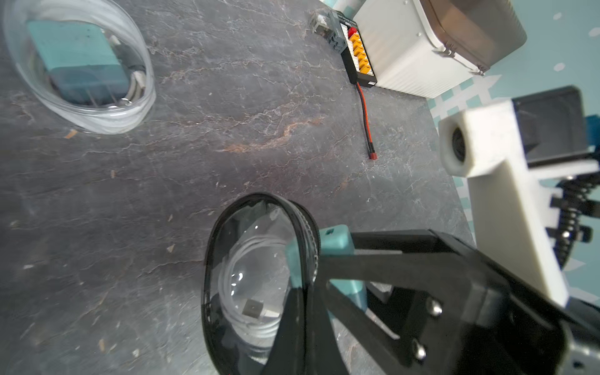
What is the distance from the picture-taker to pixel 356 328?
111 millimetres

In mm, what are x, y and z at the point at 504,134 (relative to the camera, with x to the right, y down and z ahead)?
(92, -20, 95)

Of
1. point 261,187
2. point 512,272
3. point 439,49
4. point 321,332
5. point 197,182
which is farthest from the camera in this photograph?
point 439,49

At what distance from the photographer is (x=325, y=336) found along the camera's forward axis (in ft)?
0.22

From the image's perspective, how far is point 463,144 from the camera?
0.11 m

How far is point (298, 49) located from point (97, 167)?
1.021 feet

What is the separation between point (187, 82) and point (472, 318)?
0.28m

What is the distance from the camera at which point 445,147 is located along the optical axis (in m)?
0.12

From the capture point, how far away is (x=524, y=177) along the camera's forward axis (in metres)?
0.09

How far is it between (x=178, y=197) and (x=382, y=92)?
0.46m

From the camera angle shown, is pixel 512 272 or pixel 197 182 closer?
pixel 512 272

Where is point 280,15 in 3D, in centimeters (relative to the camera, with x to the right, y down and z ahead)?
(-3.6, -26.1, 34.9)

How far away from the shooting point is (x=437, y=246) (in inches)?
5.27

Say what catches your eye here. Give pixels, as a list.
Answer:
- coiled white cable (248, 292)
- black-rimmed pouch (256, 275)

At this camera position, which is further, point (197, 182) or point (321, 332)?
point (197, 182)

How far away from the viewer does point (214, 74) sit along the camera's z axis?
248 millimetres

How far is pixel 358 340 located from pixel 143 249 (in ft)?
0.56

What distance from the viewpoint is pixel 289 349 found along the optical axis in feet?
0.20
